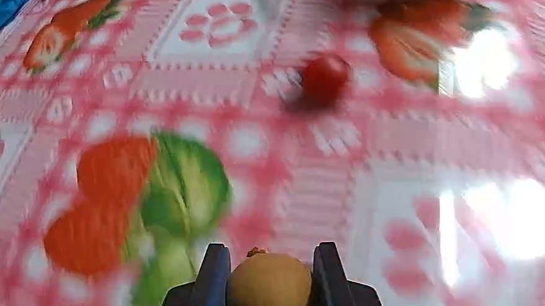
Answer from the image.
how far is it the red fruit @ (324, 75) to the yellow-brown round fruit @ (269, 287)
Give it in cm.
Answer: It comes to 9.1 cm.
